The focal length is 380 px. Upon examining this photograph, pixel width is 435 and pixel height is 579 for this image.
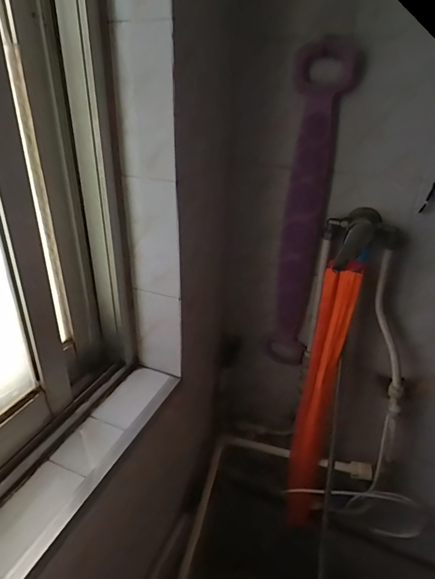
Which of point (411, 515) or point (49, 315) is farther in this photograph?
point (411, 515)

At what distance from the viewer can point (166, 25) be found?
488 millimetres

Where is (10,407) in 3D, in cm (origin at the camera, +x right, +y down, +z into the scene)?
(-29.7, 16.9, 55.1)

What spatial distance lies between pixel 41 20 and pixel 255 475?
1.045 m

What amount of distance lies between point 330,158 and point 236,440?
27.56 inches

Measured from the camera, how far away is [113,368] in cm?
72.6

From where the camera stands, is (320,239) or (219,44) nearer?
(219,44)

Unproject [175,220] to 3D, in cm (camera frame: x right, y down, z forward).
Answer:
(-6.6, -10.8, 60.4)

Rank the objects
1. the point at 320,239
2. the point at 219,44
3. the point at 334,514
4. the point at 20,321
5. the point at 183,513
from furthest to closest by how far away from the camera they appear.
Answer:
the point at 334,514, the point at 183,513, the point at 320,239, the point at 219,44, the point at 20,321

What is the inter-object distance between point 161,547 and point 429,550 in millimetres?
656

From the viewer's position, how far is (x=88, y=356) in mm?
731

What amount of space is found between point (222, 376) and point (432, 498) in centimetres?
56.6

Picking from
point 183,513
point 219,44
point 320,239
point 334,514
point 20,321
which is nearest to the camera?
point 20,321

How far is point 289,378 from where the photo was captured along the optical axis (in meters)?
0.885

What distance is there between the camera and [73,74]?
53.5cm

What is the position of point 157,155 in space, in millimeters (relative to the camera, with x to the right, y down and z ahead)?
(-89, -198, 570)

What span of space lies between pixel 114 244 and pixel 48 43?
0.949ft

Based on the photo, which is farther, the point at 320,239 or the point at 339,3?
the point at 320,239

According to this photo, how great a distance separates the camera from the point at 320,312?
0.734 metres

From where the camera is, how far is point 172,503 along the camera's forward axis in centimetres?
82.4

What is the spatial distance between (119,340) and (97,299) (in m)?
0.089

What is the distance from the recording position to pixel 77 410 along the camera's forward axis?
0.647 m

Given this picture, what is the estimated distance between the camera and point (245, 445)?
96.3 cm
